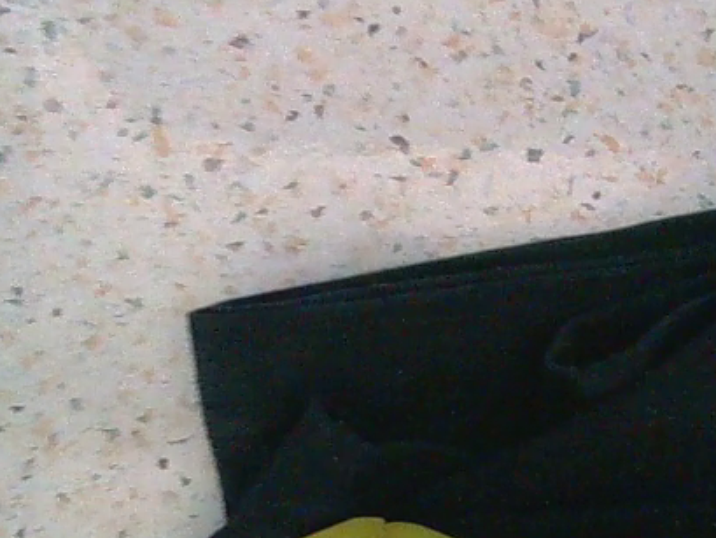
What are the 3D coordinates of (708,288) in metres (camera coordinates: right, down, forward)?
(0.064, 0.004, 0.122)

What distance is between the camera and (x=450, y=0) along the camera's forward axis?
132 mm

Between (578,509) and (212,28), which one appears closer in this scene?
(578,509)

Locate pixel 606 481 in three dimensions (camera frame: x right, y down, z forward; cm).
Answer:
(4.0, 3.4, 10.7)

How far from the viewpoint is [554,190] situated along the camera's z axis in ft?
0.429

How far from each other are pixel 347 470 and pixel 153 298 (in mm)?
50

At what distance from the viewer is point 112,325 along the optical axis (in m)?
0.130

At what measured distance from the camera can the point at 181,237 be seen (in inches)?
5.15

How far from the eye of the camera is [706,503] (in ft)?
0.343

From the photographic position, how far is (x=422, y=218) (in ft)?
0.429

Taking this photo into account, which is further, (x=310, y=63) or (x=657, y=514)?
(x=310, y=63)

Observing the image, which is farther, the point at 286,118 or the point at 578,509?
the point at 286,118

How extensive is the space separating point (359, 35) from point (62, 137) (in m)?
0.060

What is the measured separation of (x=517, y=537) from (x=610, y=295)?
4.6cm

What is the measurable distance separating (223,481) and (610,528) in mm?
69

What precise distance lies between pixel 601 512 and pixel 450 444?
0.092 ft

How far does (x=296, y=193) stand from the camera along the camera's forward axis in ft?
0.430

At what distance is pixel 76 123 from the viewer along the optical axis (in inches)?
5.18

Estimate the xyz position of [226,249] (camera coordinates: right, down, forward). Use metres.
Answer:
(-0.025, -0.004, 0.131)

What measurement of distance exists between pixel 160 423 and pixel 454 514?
58mm

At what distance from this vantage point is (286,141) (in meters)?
0.131
